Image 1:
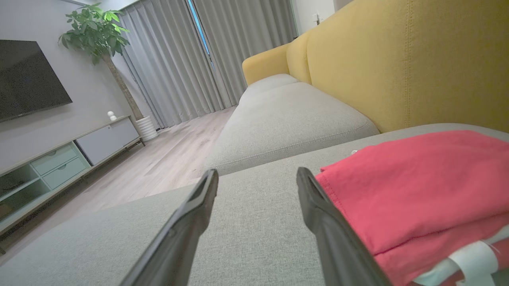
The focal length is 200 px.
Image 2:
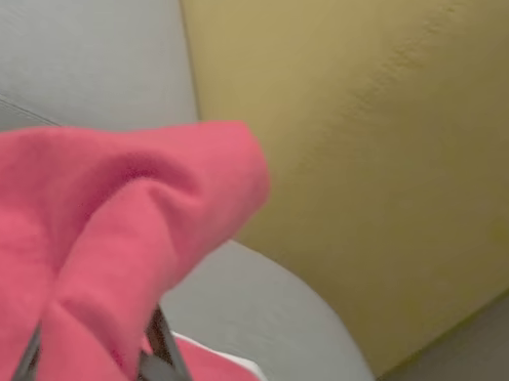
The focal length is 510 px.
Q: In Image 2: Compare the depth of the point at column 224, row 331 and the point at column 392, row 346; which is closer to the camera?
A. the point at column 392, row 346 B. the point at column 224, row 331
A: B
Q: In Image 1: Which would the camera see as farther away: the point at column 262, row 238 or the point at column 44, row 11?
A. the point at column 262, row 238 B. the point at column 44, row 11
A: B
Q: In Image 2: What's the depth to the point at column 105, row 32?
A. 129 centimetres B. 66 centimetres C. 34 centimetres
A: B
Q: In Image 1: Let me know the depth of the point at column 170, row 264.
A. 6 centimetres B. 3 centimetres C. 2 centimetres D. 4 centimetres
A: A
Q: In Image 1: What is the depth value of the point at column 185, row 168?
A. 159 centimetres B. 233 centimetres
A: A
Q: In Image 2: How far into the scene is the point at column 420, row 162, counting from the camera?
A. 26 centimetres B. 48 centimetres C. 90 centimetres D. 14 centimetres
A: B
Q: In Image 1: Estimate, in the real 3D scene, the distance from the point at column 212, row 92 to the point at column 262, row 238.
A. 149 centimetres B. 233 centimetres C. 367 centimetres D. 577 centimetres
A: C
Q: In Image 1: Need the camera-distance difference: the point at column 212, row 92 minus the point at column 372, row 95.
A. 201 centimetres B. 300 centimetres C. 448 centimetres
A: B
